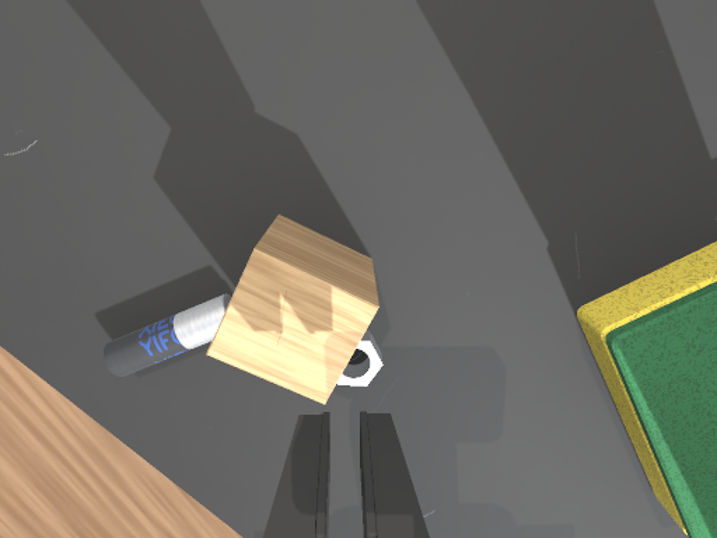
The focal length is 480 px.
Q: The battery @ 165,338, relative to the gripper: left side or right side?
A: Confirmed: left.
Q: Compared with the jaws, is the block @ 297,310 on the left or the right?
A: Left, that's it.
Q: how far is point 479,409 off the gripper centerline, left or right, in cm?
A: From here, 5.6 cm to the right.
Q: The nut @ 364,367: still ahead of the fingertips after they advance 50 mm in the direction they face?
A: yes
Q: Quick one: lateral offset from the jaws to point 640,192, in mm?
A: Roughly 108 mm to the right for point 640,192.
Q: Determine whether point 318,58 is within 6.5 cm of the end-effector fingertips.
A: no
